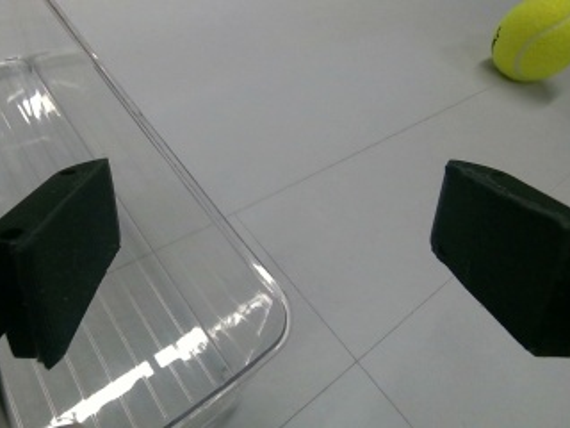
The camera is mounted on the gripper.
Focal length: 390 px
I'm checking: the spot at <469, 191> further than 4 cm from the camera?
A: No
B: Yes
B
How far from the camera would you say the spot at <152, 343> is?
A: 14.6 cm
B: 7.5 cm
A
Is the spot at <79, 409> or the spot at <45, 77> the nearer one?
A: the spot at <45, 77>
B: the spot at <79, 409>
B
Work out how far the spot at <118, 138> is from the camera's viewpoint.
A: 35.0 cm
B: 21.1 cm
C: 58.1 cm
B
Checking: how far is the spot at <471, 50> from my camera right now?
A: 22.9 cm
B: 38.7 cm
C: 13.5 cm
B
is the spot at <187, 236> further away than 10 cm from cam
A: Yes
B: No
A
